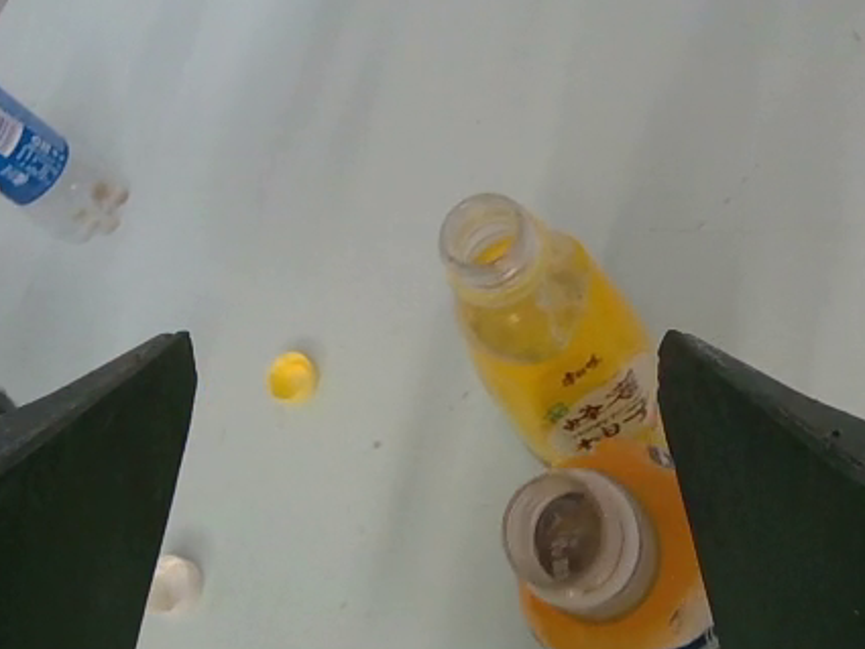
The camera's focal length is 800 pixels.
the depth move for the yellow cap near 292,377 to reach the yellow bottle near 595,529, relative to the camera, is closer
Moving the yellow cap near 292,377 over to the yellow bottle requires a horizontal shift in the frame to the right.
